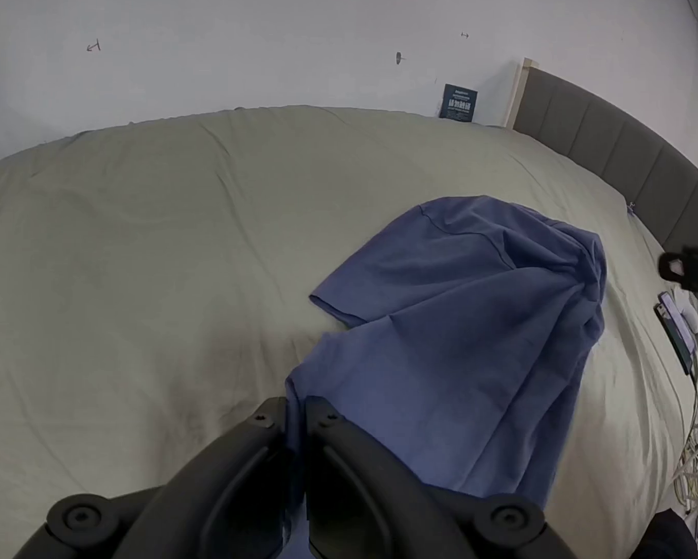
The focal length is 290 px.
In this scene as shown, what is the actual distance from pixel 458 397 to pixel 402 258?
14.5 cm

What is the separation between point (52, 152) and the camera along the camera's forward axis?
42.2cm

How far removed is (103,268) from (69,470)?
20.5cm

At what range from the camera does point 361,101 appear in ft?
2.898

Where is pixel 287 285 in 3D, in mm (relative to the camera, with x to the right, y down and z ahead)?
(-56, 6, 263)

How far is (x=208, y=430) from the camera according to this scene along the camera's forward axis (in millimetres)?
163

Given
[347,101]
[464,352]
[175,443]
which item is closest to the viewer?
[175,443]

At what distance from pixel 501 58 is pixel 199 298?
4.530ft

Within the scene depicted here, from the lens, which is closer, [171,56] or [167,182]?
[167,182]

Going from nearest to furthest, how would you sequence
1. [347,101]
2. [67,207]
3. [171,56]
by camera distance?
[67,207] → [171,56] → [347,101]

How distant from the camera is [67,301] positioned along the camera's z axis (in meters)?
0.192

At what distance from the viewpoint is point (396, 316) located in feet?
0.734

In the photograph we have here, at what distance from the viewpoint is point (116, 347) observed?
182 millimetres

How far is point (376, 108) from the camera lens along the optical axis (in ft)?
3.019

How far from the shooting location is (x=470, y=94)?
98.6 cm

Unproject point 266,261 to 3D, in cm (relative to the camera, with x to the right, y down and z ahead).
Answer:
(-8.1, -1.8, 27.9)

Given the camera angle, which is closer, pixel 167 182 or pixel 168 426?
pixel 168 426

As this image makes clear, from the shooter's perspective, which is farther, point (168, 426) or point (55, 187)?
point (55, 187)

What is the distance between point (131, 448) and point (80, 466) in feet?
0.153

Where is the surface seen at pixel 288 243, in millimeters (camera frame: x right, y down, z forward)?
(-64, -39, 303)

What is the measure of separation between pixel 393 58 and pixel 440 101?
0.268 metres

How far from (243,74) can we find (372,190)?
0.650 meters

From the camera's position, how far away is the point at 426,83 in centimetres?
90.4
